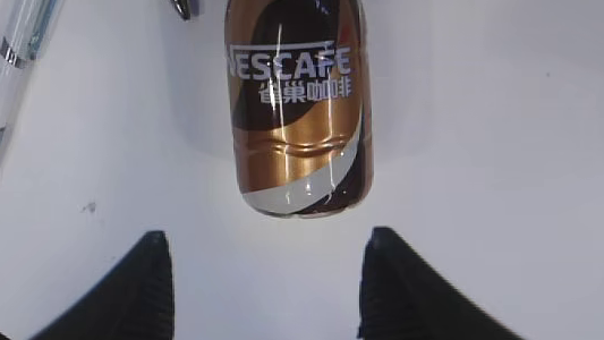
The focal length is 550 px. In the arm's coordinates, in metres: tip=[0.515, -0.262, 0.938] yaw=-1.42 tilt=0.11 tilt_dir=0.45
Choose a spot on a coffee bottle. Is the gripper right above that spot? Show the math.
Coffee bottle: at (296, 59)
Where the gripper would land: (267, 118)
Gap right in the picture ≈ 0.011 m
Gap up in the picture ≈ 0.023 m
Picture right, in the arm's axes = (cos(yaw), sin(yaw)) = (cos(-1.42), sin(-1.42)) = (0.150, -0.989)
Picture up, in the arm's axes = (-sin(yaw), cos(yaw)) = (0.989, 0.150)
Move = gap right × picture right + gap up × picture up = 0.011 × (0.150, -0.989) + 0.023 × (0.989, 0.150) = (0.024, -0.007) m
Goal = tip + move = (0.515, -0.262) + (0.024, -0.007) = (0.539, -0.269) m
Distance to move = √(0.024² + (-0.007)²) = 0.025 m
Lined up (within 0.02 m)? 0.025 ≥ 0.02, so no
